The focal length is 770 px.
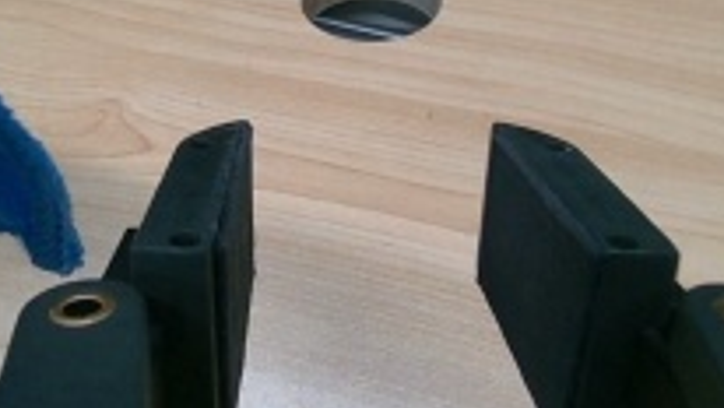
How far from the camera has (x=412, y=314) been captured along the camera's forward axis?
188mm

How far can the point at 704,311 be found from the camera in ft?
0.238

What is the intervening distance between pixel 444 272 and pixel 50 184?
112 mm

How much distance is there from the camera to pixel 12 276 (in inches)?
7.63

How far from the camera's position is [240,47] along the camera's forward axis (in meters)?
0.254

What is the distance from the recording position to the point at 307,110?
23.4 cm

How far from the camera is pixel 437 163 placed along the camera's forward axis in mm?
220

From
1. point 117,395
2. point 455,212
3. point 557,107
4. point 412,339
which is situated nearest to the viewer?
point 117,395

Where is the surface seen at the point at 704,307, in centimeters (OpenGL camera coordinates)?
(3.1, -0.9, -7.3)

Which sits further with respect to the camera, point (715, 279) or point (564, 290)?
point (715, 279)

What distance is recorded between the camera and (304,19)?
10.37 inches

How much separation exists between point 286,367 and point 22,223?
0.256 ft

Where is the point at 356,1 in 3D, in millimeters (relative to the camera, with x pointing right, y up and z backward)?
(-2, 73, -272)

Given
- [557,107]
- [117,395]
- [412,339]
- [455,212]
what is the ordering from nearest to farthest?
[117,395]
[412,339]
[455,212]
[557,107]

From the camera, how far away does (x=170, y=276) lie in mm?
73

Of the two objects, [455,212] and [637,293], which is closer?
[637,293]

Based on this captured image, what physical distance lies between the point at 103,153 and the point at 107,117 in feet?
0.052

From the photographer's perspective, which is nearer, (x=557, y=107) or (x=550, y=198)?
(x=550, y=198)

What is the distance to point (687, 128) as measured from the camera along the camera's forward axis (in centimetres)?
22.9

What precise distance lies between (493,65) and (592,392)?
17.8cm

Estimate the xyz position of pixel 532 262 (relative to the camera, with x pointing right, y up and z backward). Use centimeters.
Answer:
(2.0, -0.7, -9.1)

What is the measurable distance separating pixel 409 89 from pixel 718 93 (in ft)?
0.307

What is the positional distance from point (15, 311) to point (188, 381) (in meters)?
0.131
